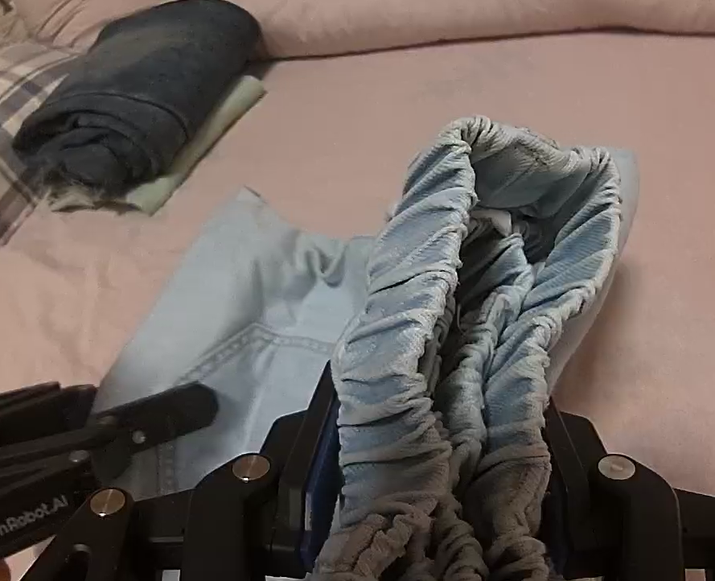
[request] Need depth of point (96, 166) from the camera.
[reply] The distance between the lens and point (96, 166) is 369 millimeters.
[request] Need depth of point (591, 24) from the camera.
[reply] The distance between the lens and point (591, 24) is 324 millimeters.
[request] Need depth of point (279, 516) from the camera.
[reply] The distance between the lens and point (279, 516) is 75 millimeters.
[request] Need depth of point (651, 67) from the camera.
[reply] The distance between the lens and point (651, 67) is 279 millimeters.
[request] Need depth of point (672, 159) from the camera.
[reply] The distance between the lens and point (672, 159) is 226 millimeters.
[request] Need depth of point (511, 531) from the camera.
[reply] The distance between the lens and point (511, 531) is 82 millimeters.
